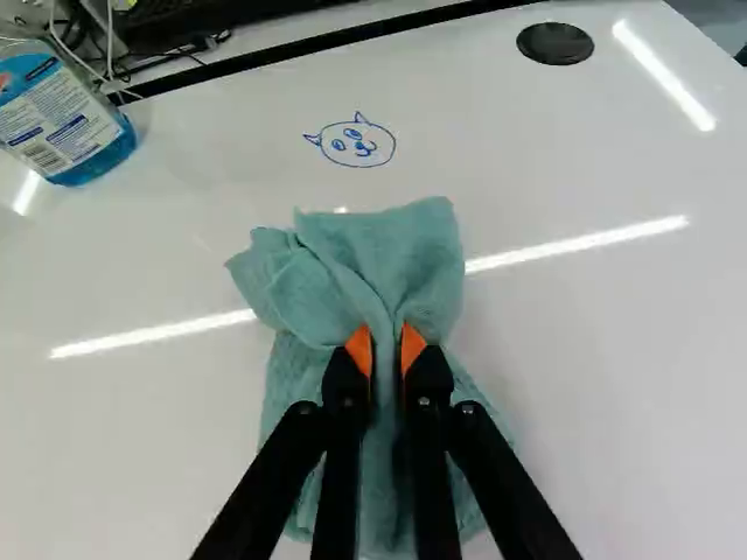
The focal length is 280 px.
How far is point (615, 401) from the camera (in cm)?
18.5
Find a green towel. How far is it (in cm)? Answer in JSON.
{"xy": [385, 268], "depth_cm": 17.3}
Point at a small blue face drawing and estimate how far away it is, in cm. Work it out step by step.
Position in the image: (356, 142)
Edges: (325, 157), (388, 130)
Span in pixels = sqrt((388 - 325)^2 + (157 - 130)^2) = 69 px
True span ≈ 7.3 cm
Depth = focal length * true span / span in pixels = 280 * 7.3 / 69 = 29.6 cm
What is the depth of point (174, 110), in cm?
35.0
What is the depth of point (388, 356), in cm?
14.8
